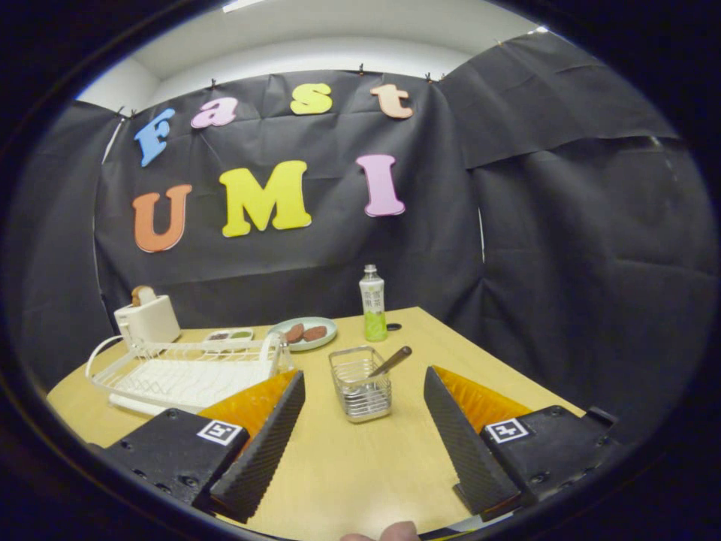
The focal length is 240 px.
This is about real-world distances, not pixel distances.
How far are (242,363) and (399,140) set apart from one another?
3.439ft

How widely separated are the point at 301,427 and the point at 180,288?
775 millimetres

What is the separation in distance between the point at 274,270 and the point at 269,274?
2.4 centimetres

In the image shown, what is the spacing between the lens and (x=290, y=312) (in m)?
0.826

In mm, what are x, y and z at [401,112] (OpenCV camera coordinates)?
(180, -826, 855)

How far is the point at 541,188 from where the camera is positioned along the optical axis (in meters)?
0.605

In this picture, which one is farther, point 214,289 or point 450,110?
point 450,110

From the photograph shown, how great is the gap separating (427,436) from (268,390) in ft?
0.798

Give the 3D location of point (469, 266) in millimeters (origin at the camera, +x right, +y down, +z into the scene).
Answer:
(465, -23, 959)

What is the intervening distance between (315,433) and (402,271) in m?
0.741

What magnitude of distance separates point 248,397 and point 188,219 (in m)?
0.908

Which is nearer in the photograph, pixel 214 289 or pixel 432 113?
pixel 214 289

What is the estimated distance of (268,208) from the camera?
0.790 metres

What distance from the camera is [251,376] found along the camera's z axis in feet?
1.253

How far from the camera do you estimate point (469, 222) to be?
0.941 m

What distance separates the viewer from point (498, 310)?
2.917 ft

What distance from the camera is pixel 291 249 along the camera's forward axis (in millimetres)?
817

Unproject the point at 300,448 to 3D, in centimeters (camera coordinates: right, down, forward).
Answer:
(-8.0, 26.1, 21.8)

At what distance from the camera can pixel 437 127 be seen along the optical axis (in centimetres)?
89.6

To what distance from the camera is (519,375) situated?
0.306 metres

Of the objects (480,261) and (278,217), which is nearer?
(278,217)
